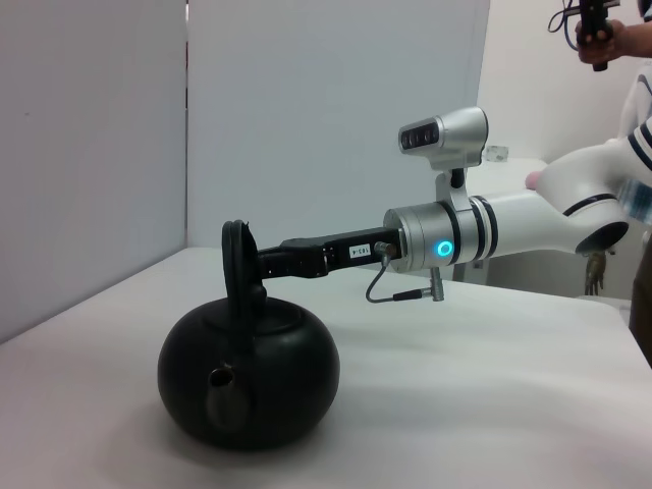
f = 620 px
(1) Of the surface at (618, 160) and the surface at (531, 263), which lies nearer to the camera?
Solution: The surface at (618, 160).
(2) Is it more than 20 inches from the camera to the surface at (387, 318)? Return a boolean.
Solution: True
(3) depth from camera for the teapot at (250, 377)
Solution: 15.7 inches.
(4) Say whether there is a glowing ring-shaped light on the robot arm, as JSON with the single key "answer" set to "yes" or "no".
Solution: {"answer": "yes"}
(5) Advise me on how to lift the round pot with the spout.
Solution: Grip it firmly by its top handle and keep it level so nothing spills from the spout.
(6) Tell me the distance between the camera and the handle at (237, 265).
Solution: 17.0 inches.
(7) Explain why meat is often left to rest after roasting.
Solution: Resting lets the juices settle back through the meat, so it stays moist when sliced.
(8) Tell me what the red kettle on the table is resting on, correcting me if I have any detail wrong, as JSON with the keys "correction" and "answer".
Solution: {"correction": "The kettle is black, not red.", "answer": "a white tabletop"}
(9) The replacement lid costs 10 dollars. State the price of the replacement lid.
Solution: 10 dollars
